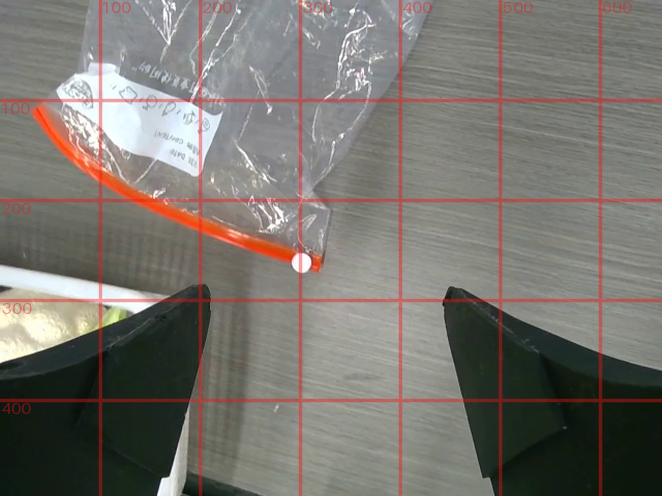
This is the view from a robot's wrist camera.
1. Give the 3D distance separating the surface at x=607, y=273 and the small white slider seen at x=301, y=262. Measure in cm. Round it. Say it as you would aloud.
Twenty-four centimetres
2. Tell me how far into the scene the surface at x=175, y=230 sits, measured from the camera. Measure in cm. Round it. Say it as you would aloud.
Thirty-six centimetres
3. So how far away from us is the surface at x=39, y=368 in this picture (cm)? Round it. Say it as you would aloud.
Seven centimetres
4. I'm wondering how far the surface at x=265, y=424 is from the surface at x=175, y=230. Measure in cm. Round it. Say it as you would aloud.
Twenty centimetres
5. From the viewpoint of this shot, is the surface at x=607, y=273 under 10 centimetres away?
No
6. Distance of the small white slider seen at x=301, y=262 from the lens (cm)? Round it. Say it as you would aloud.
Thirty-three centimetres
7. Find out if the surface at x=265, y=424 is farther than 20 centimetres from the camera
Yes
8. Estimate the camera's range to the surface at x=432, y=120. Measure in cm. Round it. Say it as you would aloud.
Thirty-one centimetres
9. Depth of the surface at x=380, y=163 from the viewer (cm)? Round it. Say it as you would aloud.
Thirty-two centimetres
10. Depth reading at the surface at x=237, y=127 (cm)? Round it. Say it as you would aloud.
Thirty-four centimetres
